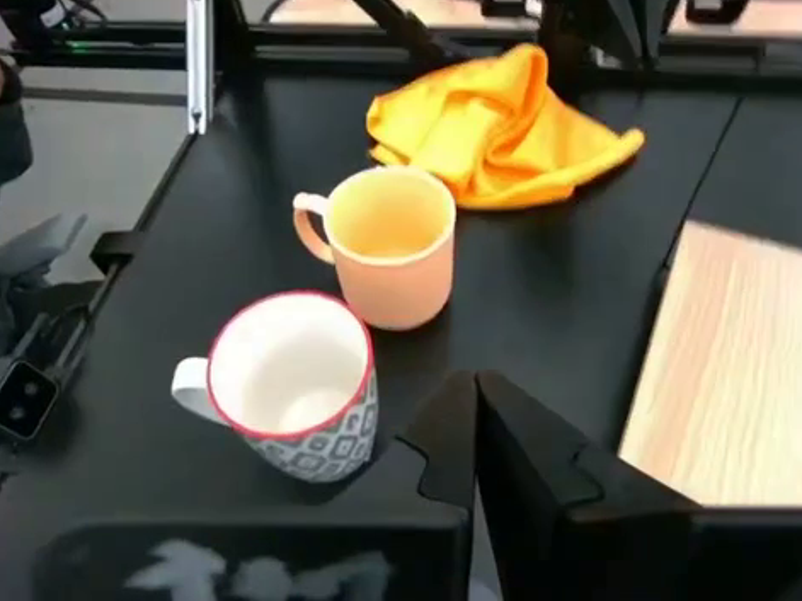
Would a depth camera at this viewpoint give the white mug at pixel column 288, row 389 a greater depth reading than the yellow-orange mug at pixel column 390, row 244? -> no
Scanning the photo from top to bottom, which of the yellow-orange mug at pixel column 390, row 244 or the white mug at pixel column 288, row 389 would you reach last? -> the white mug
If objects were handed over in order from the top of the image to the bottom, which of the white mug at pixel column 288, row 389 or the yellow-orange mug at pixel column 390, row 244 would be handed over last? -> the white mug
